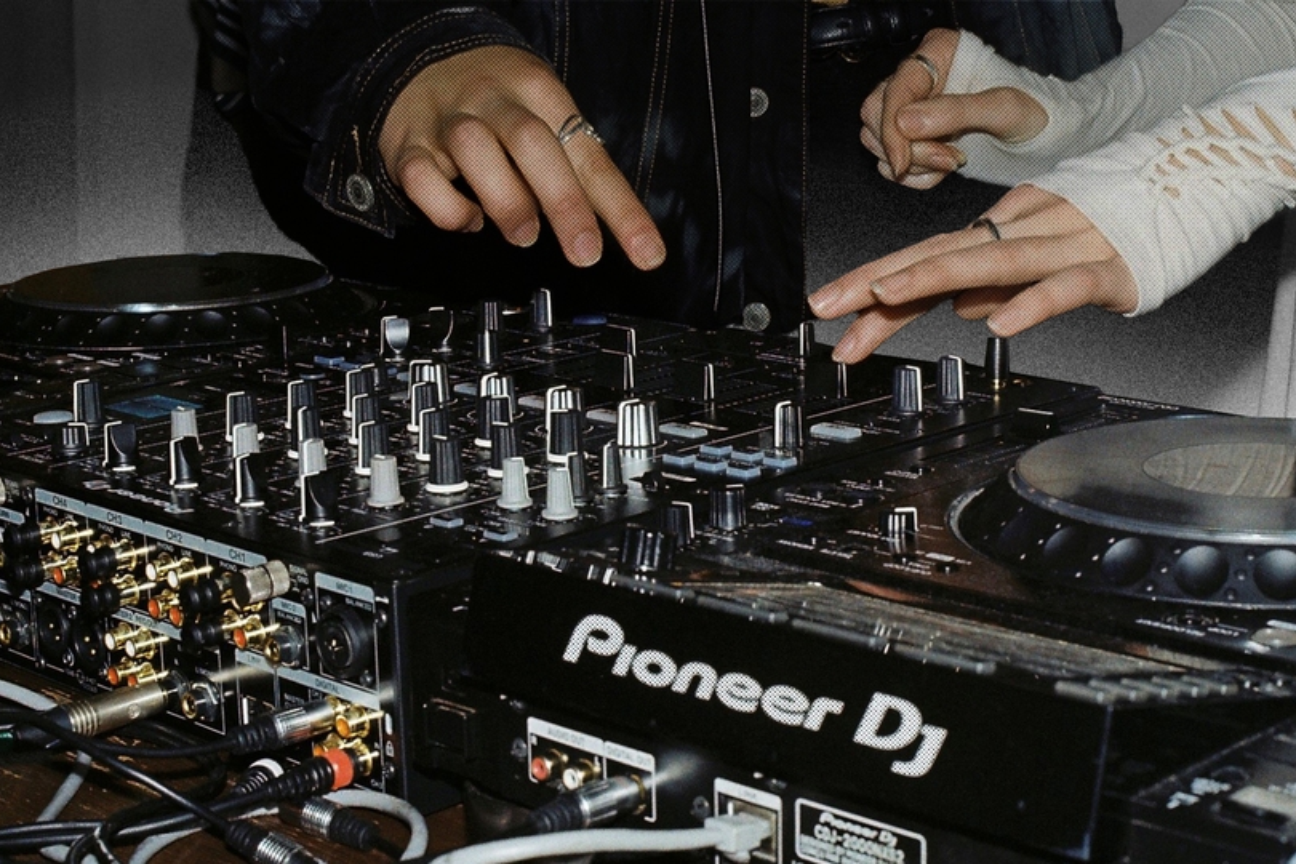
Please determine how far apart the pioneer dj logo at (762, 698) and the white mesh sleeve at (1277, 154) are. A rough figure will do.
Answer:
About 0.6 m apart.
